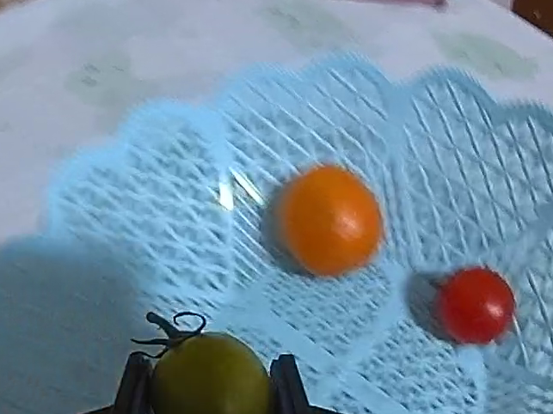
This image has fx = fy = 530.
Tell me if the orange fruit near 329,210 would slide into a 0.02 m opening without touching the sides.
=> No
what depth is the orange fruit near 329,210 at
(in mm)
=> 176 mm
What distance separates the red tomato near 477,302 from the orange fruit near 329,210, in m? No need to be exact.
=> 0.06 m
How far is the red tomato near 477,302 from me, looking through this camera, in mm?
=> 153 mm
